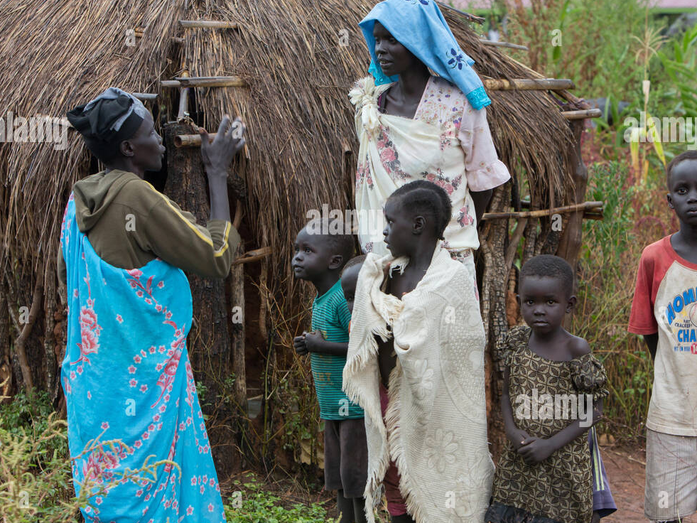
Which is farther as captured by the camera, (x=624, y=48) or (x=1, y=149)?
(x=624, y=48)

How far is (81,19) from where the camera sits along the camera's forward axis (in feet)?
16.1

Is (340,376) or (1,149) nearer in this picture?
(340,376)

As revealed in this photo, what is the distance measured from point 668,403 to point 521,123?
6.40 ft

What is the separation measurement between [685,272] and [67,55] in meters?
3.30

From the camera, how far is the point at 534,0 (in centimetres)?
907

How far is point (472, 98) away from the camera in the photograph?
11.1ft

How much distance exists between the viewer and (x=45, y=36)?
4.93 metres

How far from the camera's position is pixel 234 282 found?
4588 millimetres

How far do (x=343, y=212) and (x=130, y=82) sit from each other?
1250 mm

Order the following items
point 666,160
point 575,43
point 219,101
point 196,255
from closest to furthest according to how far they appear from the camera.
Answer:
point 196,255, point 219,101, point 666,160, point 575,43

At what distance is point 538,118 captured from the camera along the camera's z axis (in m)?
4.95

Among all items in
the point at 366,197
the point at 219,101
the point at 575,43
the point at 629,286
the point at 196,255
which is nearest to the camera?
the point at 196,255

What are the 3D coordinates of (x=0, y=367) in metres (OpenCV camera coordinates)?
(-1.96, 0.60, 4.98)

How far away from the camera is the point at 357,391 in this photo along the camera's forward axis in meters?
3.18

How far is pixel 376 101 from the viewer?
142 inches

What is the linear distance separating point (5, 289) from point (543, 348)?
124 inches

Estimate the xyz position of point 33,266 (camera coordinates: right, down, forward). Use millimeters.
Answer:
(-1641, 28, 4614)

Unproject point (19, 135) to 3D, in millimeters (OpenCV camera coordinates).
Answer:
(-1663, -637, 4470)

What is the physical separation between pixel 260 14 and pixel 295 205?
1137mm

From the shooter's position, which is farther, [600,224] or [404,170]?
[600,224]

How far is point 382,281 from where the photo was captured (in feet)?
10.4

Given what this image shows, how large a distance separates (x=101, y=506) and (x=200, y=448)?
39 centimetres
